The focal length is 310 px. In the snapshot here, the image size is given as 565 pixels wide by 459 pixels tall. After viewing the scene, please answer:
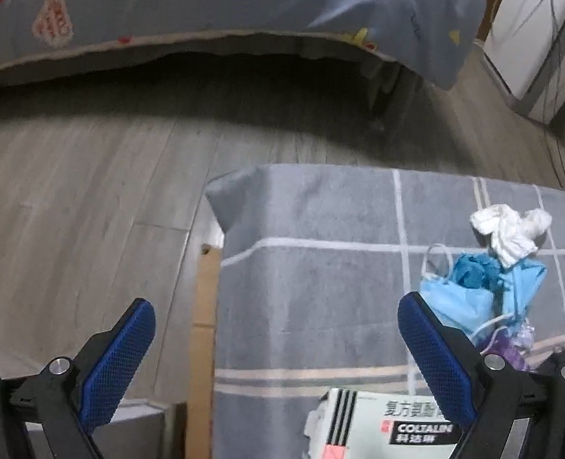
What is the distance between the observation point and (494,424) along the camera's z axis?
0.150ft

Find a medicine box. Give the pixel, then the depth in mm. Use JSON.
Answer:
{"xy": [383, 439], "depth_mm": 184}

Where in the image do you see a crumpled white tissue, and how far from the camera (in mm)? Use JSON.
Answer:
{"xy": [510, 228], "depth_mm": 272}

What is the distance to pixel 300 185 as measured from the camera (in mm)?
317

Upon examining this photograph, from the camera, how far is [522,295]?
0.232m

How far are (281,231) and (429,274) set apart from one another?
153mm

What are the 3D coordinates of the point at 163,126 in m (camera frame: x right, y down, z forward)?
(-0.282, -0.242, 0.666)

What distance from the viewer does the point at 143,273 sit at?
496mm

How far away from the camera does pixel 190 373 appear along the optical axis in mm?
422

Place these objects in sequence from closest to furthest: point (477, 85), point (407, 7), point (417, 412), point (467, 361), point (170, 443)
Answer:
point (467, 361), point (417, 412), point (170, 443), point (407, 7), point (477, 85)

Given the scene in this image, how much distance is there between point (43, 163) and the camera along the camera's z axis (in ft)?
1.971

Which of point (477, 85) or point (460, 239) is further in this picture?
point (477, 85)

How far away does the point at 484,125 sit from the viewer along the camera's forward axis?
760 millimetres

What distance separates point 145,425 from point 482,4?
868 mm

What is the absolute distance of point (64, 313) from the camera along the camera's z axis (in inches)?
17.50

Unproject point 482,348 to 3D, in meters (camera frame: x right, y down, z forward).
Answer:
(0.184, 0.112, 0.226)

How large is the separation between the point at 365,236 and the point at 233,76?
26.47 inches

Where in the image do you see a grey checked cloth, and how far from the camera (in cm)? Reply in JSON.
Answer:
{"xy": [318, 284], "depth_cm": 27.0}

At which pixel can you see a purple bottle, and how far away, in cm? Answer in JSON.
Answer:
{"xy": [508, 346], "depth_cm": 21.9}

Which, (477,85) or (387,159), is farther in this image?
(477,85)

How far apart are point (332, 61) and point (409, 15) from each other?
0.441 m
